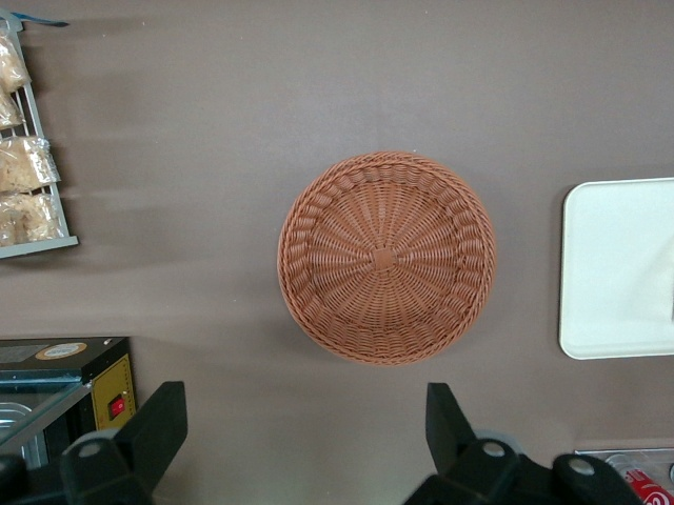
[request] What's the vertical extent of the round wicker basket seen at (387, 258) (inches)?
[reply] 2.2 inches
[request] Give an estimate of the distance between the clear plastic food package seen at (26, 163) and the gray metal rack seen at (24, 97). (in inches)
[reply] 3.8 inches
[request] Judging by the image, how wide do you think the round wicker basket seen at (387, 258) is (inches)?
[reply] 11.4 inches
